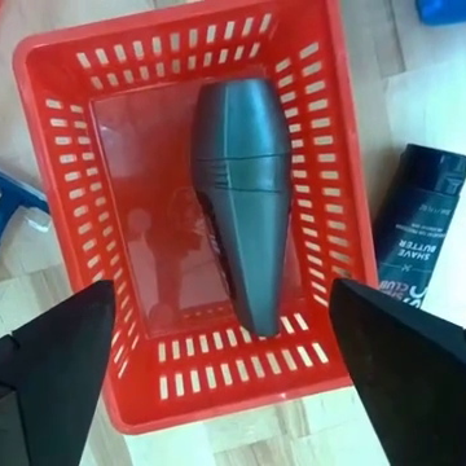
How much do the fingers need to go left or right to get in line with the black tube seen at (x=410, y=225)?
Right 3.6 inches.

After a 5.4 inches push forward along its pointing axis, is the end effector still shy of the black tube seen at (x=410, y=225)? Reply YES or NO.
NO.

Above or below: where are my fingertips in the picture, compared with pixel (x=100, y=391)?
Above.

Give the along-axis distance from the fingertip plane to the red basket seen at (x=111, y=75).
3.7 inches.

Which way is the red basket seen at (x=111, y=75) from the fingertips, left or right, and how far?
Left 1.7 inches.

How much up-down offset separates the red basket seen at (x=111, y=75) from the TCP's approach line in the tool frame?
Up 2.2 inches.

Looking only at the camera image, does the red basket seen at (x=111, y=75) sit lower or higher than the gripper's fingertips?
Higher.

